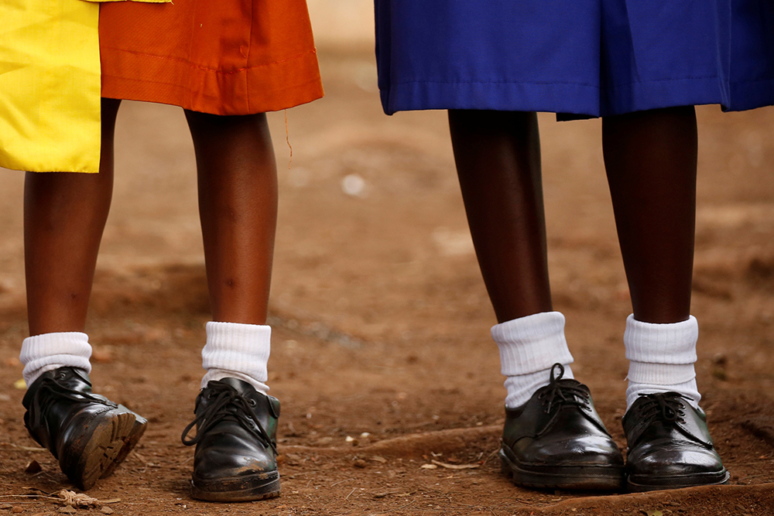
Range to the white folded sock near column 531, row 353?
Approx. 1130 millimetres
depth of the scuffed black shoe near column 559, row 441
Approx. 1080 millimetres
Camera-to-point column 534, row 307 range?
Approx. 1132 millimetres
